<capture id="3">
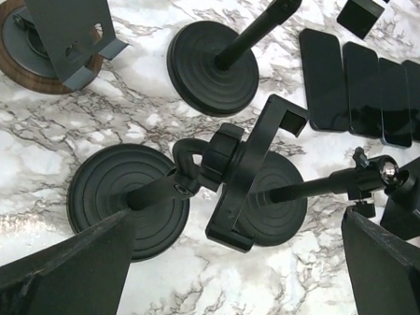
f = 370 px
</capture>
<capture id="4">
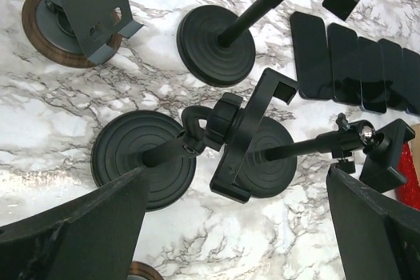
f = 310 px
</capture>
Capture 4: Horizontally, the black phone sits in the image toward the right.
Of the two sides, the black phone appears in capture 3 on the right.
